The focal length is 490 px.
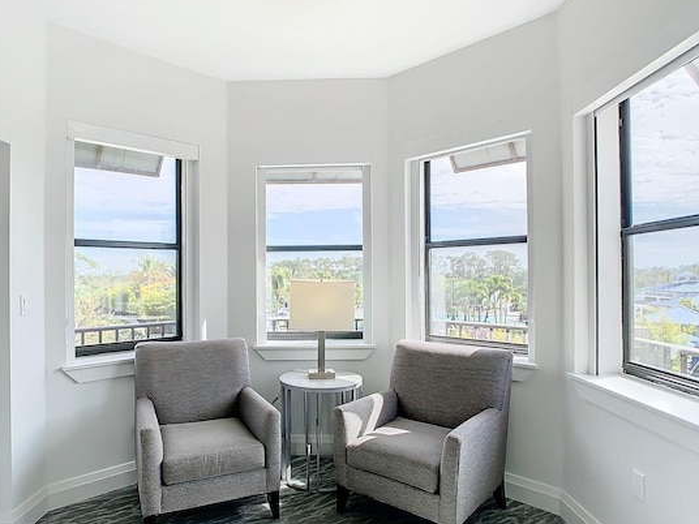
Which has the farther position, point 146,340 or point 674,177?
point 146,340

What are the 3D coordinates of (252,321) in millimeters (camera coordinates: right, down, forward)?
(-700, 427, 3443)

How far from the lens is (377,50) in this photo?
311 centimetres

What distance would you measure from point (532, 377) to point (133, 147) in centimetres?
280

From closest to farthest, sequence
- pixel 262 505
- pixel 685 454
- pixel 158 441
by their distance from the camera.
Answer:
pixel 685 454, pixel 158 441, pixel 262 505

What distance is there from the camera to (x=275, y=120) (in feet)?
11.4

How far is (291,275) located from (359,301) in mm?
538

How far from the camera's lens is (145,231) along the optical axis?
3.21 m

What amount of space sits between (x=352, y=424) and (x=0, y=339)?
1851 mm

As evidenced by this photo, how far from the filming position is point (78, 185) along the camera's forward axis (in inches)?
115

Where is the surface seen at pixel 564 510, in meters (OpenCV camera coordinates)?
(1.15, 1.34, 2.64)

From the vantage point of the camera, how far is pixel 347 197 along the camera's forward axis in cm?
362

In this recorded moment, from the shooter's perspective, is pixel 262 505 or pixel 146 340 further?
pixel 146 340

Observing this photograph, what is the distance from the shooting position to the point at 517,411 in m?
2.90

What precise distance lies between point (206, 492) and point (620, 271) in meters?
2.35

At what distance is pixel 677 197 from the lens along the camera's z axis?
2.12 meters

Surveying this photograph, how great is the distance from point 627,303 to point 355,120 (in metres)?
2.07

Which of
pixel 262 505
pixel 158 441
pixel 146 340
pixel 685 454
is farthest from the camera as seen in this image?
pixel 146 340

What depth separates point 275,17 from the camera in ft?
8.83

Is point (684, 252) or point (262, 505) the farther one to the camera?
point (262, 505)

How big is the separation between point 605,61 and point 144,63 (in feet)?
8.63

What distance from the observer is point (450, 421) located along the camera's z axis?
274 cm

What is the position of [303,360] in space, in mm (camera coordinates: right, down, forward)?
(-335, 708, 3454)
